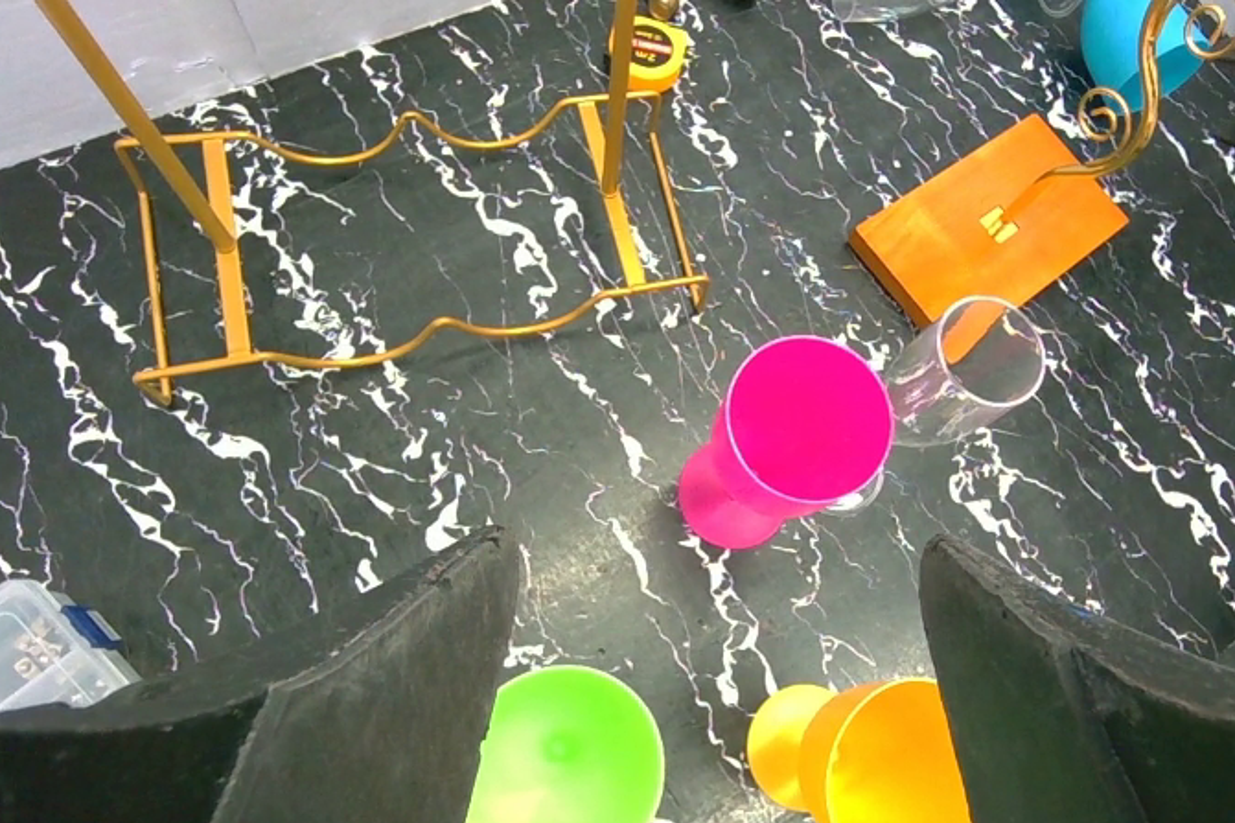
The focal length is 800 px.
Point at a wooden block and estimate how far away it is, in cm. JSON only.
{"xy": [945, 247], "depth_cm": 59.8}
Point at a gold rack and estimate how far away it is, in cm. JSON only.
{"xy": [153, 385], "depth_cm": 47.4}
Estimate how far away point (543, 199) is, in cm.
56.4
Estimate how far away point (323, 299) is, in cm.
51.1
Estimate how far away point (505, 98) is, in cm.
58.0
